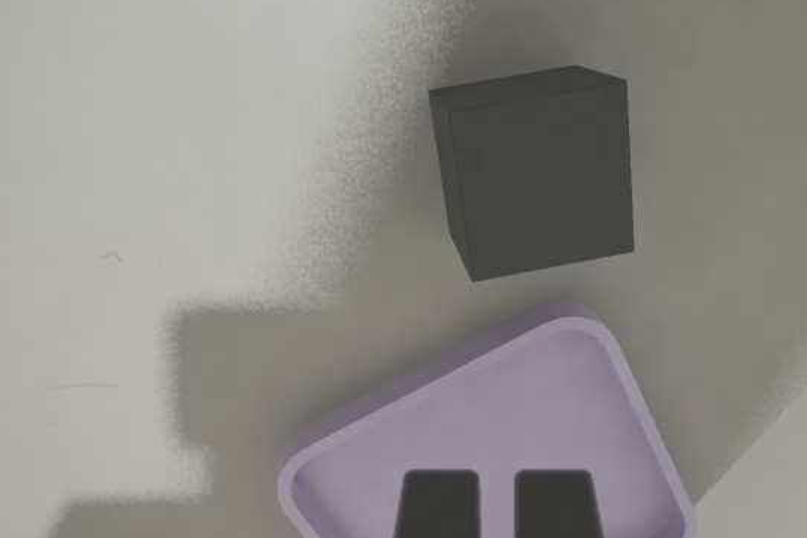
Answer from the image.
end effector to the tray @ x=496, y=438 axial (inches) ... 5.3
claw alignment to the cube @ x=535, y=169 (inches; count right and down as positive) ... [0.4, -0.7]
